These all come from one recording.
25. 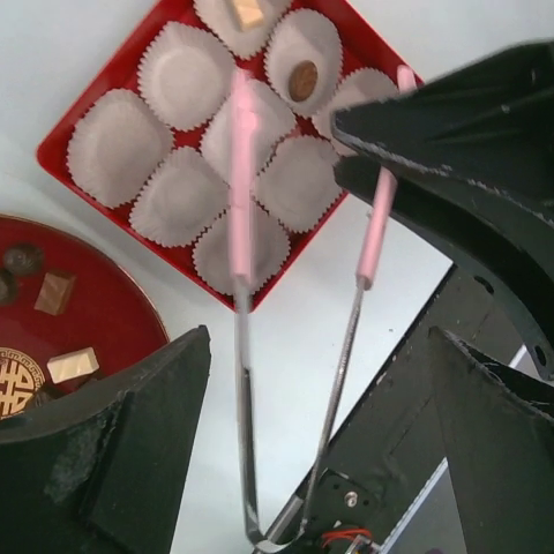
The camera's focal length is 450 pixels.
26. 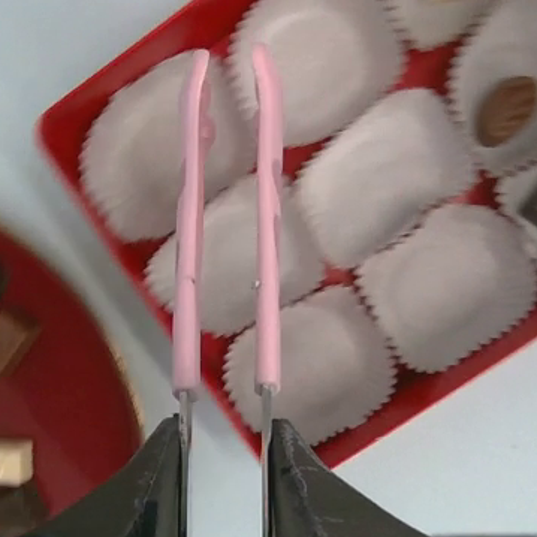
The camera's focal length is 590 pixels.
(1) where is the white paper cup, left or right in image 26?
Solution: right
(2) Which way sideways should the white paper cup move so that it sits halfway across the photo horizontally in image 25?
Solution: right
